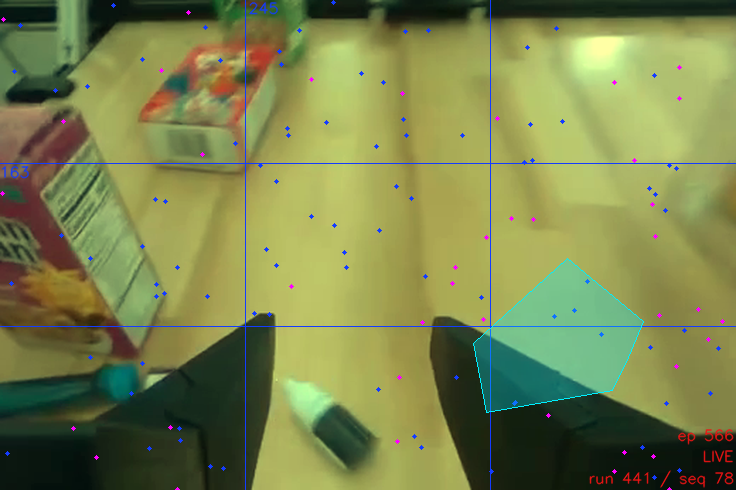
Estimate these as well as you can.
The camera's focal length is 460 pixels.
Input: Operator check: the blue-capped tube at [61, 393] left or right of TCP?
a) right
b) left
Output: b) left
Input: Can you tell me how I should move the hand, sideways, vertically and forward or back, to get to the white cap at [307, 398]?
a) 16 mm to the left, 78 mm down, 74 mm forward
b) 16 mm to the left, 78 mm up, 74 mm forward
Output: a) 16 mm to the left, 78 mm down, 74 mm forward
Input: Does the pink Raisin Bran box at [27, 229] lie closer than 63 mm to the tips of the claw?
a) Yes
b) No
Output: b) No
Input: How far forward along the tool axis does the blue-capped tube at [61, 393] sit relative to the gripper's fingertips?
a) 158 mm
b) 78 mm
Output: b) 78 mm
